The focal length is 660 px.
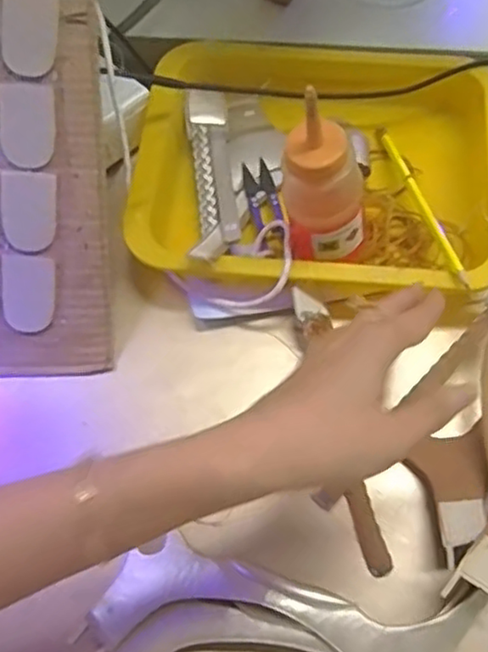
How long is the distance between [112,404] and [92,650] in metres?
0.145

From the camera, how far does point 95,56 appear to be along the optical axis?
414 millimetres

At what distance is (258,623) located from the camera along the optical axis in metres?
0.356

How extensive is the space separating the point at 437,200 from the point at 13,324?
0.305m

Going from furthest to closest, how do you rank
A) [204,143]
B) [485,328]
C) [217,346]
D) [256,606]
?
1. [204,143]
2. [217,346]
3. [485,328]
4. [256,606]

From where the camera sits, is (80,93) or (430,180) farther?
(430,180)

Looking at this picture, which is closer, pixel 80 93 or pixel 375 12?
pixel 80 93

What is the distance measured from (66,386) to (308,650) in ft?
0.724

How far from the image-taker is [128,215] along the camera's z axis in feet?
1.457

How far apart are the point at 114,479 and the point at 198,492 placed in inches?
1.35

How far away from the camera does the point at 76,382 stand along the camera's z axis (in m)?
0.438

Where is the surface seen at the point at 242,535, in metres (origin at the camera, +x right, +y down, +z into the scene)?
(-0.001, 0.125, 0.391)

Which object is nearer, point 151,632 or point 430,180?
point 151,632

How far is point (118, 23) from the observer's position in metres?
0.503

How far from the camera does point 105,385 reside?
438 mm

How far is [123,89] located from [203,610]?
353 mm

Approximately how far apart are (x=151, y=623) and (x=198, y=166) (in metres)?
0.309

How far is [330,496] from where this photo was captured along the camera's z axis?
15.45 inches

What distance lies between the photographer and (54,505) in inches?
10.70

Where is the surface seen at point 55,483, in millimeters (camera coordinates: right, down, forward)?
(-78, 66, 279)

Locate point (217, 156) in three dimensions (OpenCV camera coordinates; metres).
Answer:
(-0.019, -0.125, 0.500)

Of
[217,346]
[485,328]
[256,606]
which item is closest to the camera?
[256,606]

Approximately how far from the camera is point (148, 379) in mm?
438
